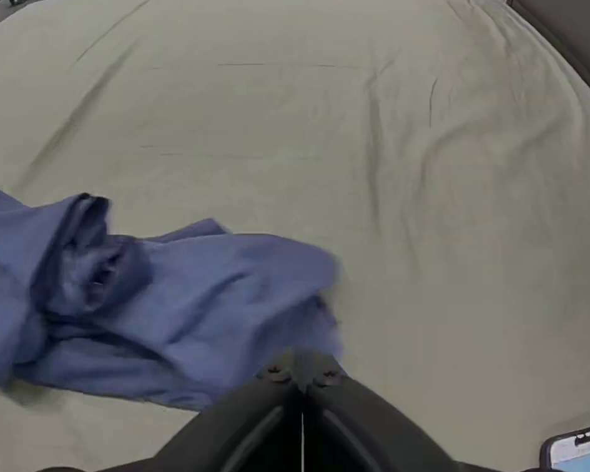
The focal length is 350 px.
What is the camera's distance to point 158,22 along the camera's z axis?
67.1cm

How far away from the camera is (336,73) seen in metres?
0.502

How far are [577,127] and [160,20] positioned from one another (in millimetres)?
871

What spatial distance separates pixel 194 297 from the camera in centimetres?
24.5

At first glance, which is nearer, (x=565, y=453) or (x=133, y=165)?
(x=565, y=453)

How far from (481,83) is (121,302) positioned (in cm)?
58.6

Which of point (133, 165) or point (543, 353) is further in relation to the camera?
point (133, 165)

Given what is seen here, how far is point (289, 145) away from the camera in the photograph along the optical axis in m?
0.400

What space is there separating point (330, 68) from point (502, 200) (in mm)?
328

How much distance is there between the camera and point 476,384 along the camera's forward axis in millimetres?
240

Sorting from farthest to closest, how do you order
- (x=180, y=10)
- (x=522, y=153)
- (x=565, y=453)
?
(x=180, y=10) → (x=522, y=153) → (x=565, y=453)

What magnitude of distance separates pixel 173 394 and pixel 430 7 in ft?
3.126

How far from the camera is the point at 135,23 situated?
68.6cm

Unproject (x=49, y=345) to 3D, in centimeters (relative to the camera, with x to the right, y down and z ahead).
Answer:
(-20.1, 9.4, 24.0)

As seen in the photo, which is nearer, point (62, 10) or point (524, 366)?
point (524, 366)

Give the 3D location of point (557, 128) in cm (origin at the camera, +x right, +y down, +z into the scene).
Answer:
(40.4, -15.7, 43.1)

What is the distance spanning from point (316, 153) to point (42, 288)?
0.998ft

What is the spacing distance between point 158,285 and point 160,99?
33.0 centimetres

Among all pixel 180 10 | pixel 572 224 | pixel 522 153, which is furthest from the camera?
pixel 180 10

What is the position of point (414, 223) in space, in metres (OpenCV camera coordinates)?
(0.116, -0.011, 0.332)

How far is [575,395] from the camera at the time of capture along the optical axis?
0.725 ft

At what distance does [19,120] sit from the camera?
46.2cm

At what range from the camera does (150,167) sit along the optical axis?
1.255 feet
